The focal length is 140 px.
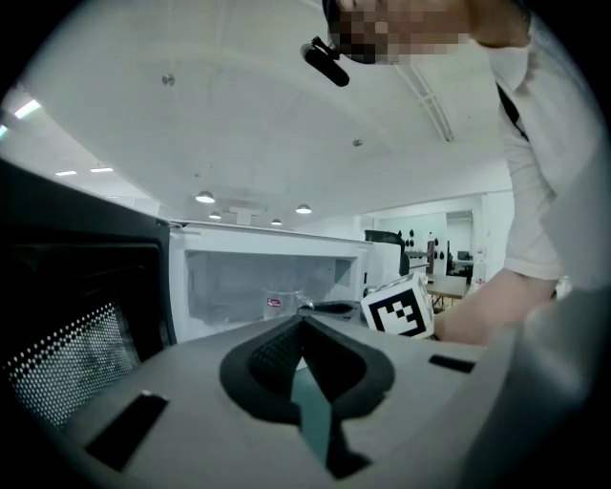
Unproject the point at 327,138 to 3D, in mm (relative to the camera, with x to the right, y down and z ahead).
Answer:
(534, -2424, 2848)

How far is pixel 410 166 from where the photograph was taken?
2.73m

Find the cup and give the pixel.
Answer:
[284,304]

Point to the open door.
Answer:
(75, 334)

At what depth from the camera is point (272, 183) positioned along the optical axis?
4.80m

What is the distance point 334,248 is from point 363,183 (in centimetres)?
438.0

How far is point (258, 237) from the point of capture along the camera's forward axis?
17.5 centimetres

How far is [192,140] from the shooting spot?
239.2cm

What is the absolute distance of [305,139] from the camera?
2.94 m

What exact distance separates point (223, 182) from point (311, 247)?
549.7cm

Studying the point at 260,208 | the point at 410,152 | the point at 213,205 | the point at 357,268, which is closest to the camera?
the point at 357,268

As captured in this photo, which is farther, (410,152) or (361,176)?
(361,176)

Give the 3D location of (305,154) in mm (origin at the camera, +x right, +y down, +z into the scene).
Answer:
(10, -2353, 3434)

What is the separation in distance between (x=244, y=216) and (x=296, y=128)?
4.43 meters

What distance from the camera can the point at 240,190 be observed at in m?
5.07

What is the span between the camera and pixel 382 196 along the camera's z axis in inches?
135.47

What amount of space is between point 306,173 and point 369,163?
75.66 inches

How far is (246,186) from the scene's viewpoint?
15.987 feet

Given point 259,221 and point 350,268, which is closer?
point 350,268
